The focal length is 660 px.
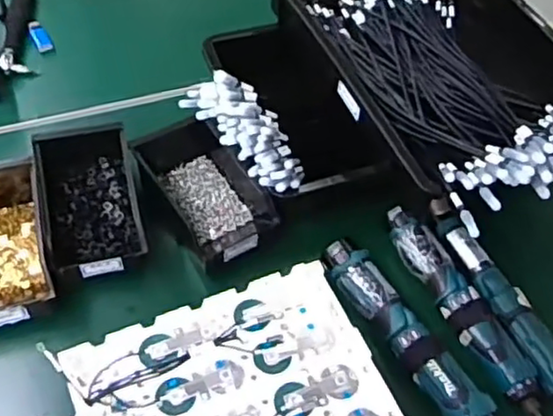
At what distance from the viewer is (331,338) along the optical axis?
56.9 cm

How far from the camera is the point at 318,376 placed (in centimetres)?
54.6

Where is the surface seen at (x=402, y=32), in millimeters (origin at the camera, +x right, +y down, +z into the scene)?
(168, -235, 887)

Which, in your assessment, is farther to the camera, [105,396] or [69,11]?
[69,11]

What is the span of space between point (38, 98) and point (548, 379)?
729mm

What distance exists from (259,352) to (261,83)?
41.7cm

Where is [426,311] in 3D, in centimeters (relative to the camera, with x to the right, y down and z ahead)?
(17.0, 11.7, 74.0)

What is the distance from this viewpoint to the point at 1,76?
3.042 ft

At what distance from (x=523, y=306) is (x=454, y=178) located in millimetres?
173

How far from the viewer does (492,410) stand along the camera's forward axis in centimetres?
64.4

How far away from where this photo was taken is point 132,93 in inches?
36.82

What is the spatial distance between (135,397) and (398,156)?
1.157 feet

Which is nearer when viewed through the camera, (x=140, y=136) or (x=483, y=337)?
(x=483, y=337)

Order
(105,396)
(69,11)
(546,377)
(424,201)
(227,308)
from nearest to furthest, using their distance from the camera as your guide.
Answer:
(105,396) → (227,308) → (546,377) → (424,201) → (69,11)

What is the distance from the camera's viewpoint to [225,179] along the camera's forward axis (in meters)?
0.840

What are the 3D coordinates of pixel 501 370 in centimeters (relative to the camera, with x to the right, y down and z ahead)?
(23.5, 17.0, 68.1)

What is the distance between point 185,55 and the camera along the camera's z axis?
40.16 inches

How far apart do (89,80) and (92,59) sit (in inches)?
2.02

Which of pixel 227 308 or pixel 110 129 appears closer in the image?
pixel 227 308

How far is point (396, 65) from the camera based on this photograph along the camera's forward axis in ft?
2.794

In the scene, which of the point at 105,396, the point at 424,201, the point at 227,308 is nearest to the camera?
the point at 105,396

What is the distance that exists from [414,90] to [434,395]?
1.230 feet

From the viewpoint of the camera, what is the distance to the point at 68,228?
0.765 m
